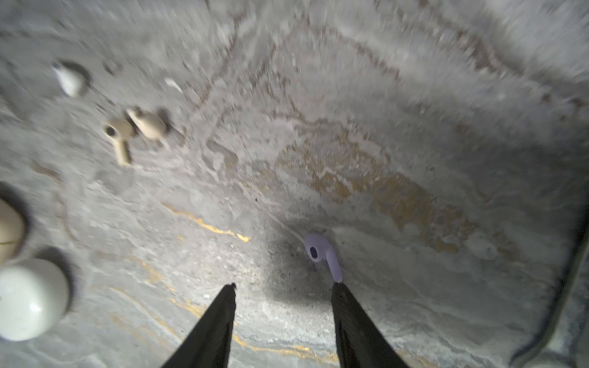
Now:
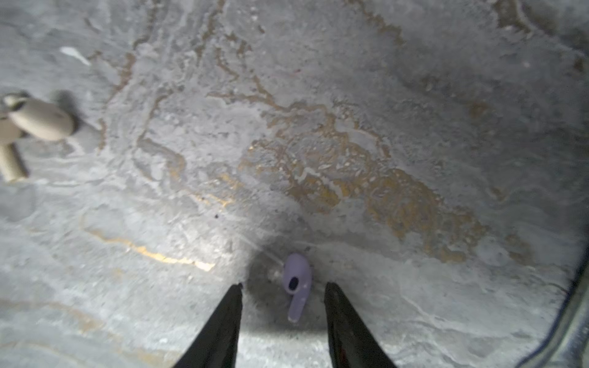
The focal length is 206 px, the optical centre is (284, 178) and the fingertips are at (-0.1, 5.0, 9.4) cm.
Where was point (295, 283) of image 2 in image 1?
[315, 254]
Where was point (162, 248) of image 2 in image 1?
[214, 221]
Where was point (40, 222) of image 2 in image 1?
[133, 196]
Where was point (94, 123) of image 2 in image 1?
[179, 129]
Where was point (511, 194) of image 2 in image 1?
[496, 197]
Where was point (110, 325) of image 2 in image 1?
[169, 279]
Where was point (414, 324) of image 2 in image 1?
[413, 305]
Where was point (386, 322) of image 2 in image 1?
[388, 300]
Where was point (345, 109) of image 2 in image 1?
[356, 126]
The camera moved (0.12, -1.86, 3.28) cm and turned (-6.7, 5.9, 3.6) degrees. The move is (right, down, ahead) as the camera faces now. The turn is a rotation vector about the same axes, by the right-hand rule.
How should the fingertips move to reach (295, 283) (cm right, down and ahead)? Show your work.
Same point in image 1: (315, 254)
Lens distortion: small
With the camera's turn undone = (315, 254) rotated by (6.7, -5.9, -3.6) degrees = (297, 226)
Disparity in y = 226 − 283 = -57 px
Pixels from centre = 226 − 178 = 48 px
Depth = (focal length × move down − pixels from centre × move ahead) ÷ disparity = (206 × (-1.86) − 48 × 3.28) ÷ (-57) = (-383.16 − 157.44) ÷ (-57) = -540.6 ÷ (-57) = 9.5 cm
Right of the camera ≈ 0.5 cm
Down from the camera ≈ 4.5 cm
Offset = (right, down, depth) − fingertips = (0.5, 4.5, 9.5) − (-0.1, 5.0, 9.4) = (0.6, -0.5, 0.1) cm
Is that point where the fingertips would close? yes
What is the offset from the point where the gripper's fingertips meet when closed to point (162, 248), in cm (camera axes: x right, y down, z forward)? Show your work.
Same point in image 1: (214, 221)
Lens distortion: small
With the camera's turn undone = (214, 221) rotated by (6.7, -5.9, -3.6) degrees = (193, 203)
Disparity in y = 203 − 248 = -45 px
Pixels from centre = 203 − 178 = 25 px
Depth = (focal length × move down − pixels from centre × move ahead) ÷ disparity = (206 × (-1.86) − 25 × 3.28) ÷ (-45) = (-383.16 − 82) ÷ (-45) = -465.16 ÷ (-45) = 10.3 cm
Right of the camera ≈ -6.1 cm
Down from the camera ≈ 3.3 cm
Offset = (right, down, depth) − fingertips = (-6.1, 3.3, 10.3) − (-0.1, 5.0, 9.4) = (-6.0, -1.7, 0.9) cm
Is that point where the fingertips would close? no
